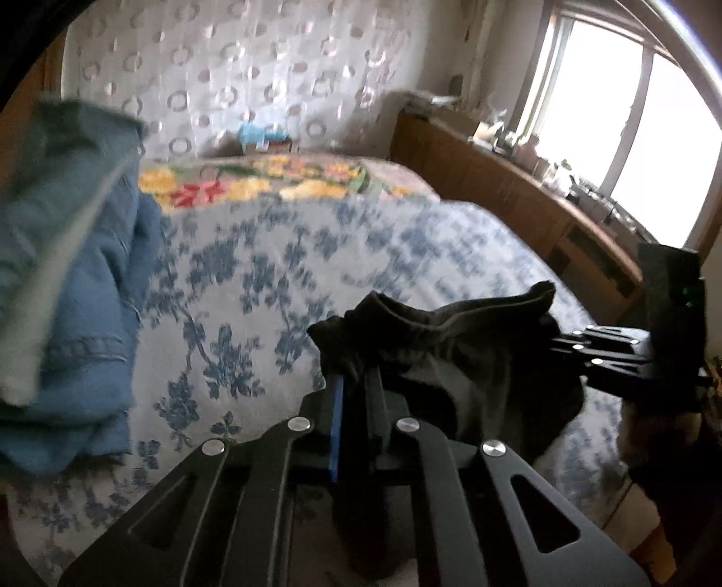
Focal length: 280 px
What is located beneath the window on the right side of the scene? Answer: A long brown wooden unit with various items on top is beneath the window.
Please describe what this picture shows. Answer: A black gripper is positioned at a dark garment above a bed with a floral cover, with folded denim to the left, a second black gripper to the right, and a bright window in the background.
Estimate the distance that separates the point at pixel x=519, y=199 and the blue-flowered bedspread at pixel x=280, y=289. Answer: 141.6 cm
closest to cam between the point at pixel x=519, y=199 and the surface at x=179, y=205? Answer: the surface at x=179, y=205
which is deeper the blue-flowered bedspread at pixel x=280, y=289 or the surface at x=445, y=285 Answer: the surface at x=445, y=285
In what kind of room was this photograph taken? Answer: A bedroom.
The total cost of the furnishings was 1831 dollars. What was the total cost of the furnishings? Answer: The total cost of the furnishings was 1831 dollars.
